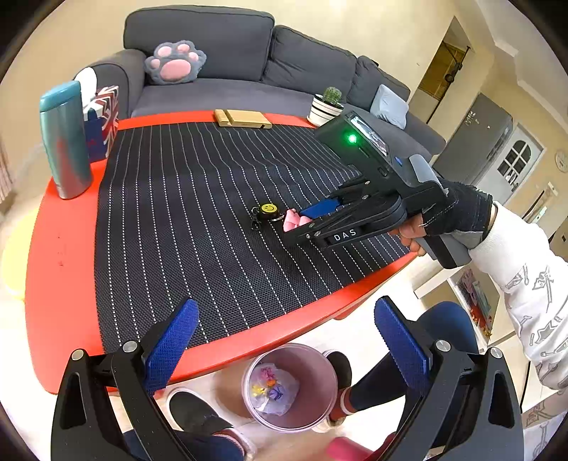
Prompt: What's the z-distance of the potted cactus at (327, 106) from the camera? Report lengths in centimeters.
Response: 52.8 cm

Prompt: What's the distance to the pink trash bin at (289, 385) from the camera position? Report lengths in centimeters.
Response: 52.0 cm

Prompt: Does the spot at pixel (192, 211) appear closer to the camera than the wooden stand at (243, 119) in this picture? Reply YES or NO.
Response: YES

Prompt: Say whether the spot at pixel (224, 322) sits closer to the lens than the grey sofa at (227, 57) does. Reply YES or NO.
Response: YES

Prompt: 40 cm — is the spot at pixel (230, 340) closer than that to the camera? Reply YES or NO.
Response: YES

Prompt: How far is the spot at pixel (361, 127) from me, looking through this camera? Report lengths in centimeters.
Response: 15.6 cm

